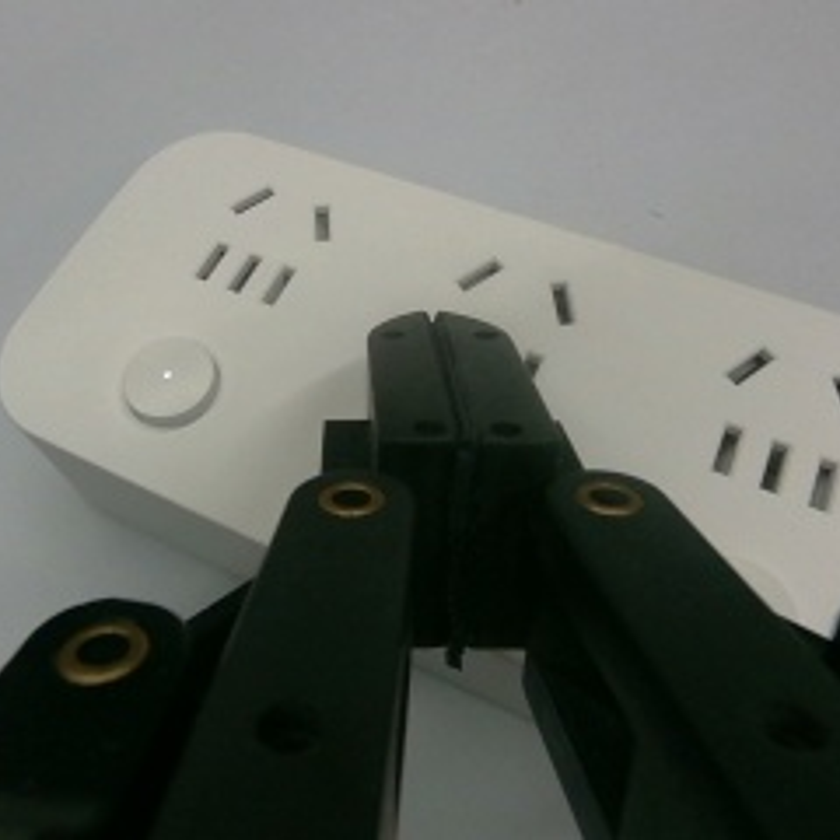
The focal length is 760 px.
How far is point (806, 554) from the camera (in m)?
0.10
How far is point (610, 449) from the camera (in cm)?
10.9
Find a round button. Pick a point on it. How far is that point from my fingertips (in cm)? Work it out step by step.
Where the fingertips would meet: pixel (445, 433), depth ~ 11.2 cm
Round button: pixel (169, 386), depth ~ 11.8 cm
Ahead = object depth - fingertip depth = 11.8 - 11.2 = 0.6 cm
Right of the fingertips ~ -4.2 cm
Down from the fingertips ~ -0.7 cm
Straight-line distance = sqrt(ahead**2 + right**2 + down**2) = sqrt(0.6**2 + (-4.2)**2 + (-0.7)**2) = 4.3 cm
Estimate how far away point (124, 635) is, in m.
0.06
